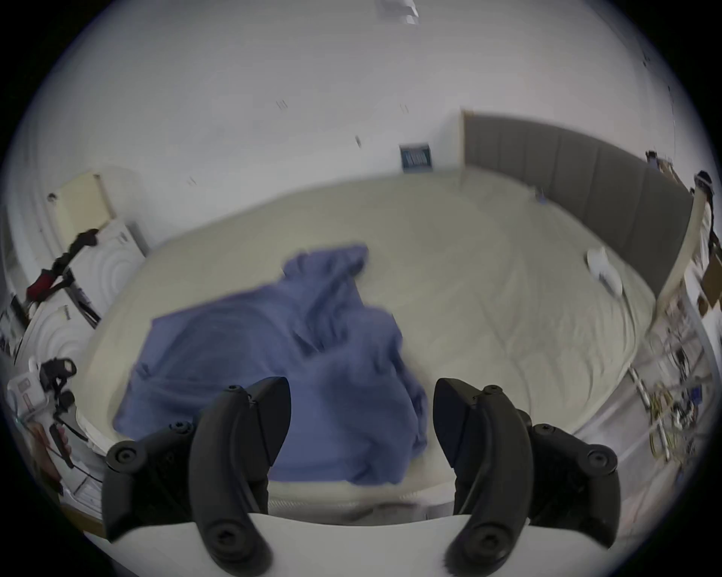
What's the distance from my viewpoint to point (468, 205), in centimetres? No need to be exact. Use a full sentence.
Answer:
Along the camera's viewing axis, point (468, 205) is 56 cm out.
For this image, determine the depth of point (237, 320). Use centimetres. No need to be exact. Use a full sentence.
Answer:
The depth of point (237, 320) is 36 cm.
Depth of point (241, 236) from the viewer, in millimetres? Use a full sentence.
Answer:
Measured from the camera, point (241, 236) is 664 mm away.
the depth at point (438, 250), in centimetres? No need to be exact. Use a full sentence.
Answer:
The depth of point (438, 250) is 43 cm.
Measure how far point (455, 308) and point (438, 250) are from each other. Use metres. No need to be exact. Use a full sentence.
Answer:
Measured point to point, point (455, 308) and point (438, 250) are 0.16 m apart.
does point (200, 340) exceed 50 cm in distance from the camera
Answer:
No.
